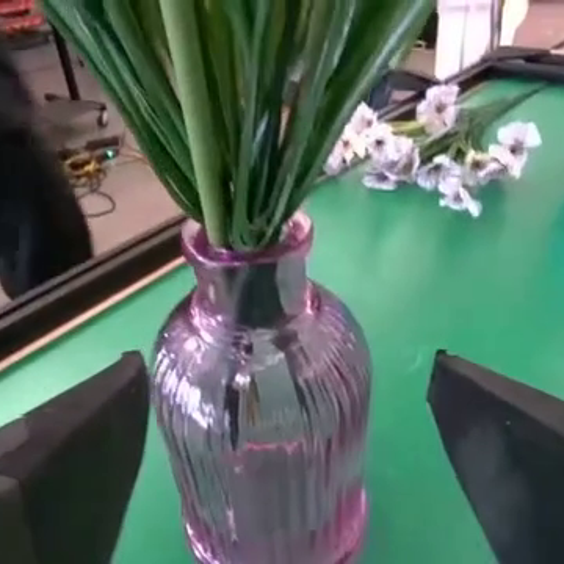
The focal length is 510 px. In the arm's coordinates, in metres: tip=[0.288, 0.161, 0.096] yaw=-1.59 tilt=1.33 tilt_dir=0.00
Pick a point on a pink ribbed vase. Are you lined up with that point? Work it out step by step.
Pink ribbed vase: pixel (260, 423)
Going straight down, the gripper lands at: (296, 423)
Offset right in the picture ≈ -0.008 m
Offset up in the picture ≈ 0.000 m
Picture right, in the arm's axes = (cos(yaw), sin(yaw)) = (cos(-1.59), sin(-1.59)) = (-0.019, -1.000)
Picture up, in the arm's axes = (-sin(yaw), cos(yaw)) = (1.000, -0.019)
Move = offset right × picture right + offset up × picture up = -0.008 × (-0.019, -1.000) + 0.000 × (1.000, -0.019) = (0.000, 0.008) m
Goal = tip + move = (0.288, 0.161) + (0.000, 0.008) = (0.288, 0.169) m
Distance to move = √(0.000² + 0.008²) = 0.008 m
Lined up (within 0.02 m)? 0.008 < 0.02, so yes
